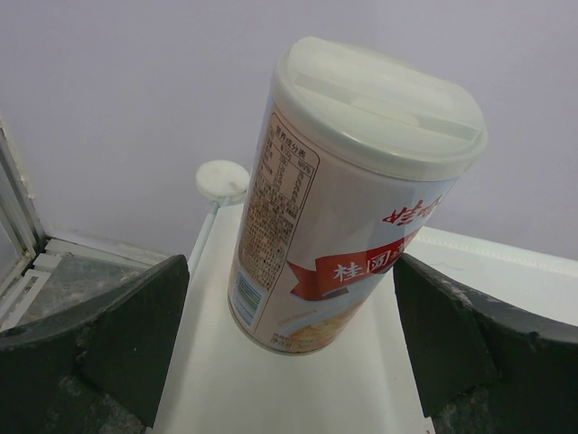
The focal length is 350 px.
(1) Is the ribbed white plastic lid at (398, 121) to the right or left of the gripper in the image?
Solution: right
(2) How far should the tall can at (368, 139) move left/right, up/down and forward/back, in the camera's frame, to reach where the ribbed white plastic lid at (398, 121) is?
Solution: 1.0cm to the right / 0.6cm up / 0.7cm forward
